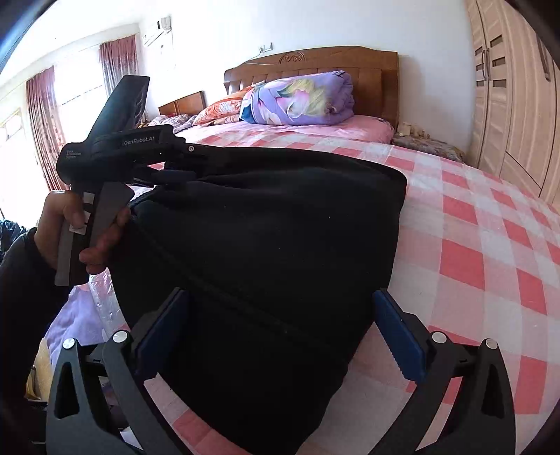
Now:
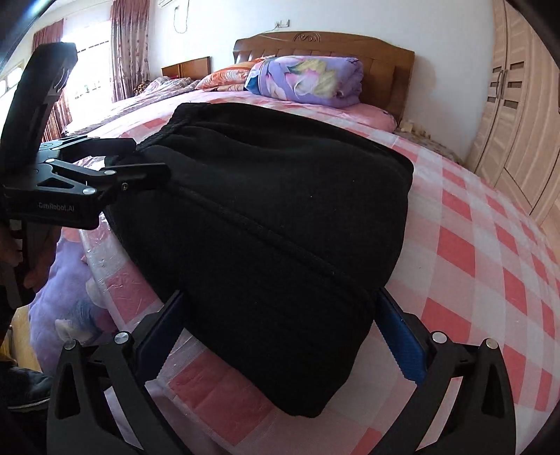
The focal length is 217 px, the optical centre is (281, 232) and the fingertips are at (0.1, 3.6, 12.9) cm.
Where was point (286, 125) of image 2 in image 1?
[271, 161]
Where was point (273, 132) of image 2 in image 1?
[258, 171]
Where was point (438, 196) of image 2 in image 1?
[439, 205]
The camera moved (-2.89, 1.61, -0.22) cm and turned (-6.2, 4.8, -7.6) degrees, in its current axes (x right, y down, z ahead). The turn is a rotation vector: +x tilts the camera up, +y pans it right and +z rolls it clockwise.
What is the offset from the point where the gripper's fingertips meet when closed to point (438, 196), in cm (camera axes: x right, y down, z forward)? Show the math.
In image 1: (439, 205)
Lens distortion: too large to triangulate
Estimated depth ≈ 24.8 cm
Right of the camera ≈ 22.6 cm
Down from the camera ≈ -5.1 cm
Offset = (right, down, depth) - fingertips = (22.6, -5.1, 24.8) - (0.1, 3.6, 12.9) = (22.5, -8.7, 11.9) cm
Between the fingers? no
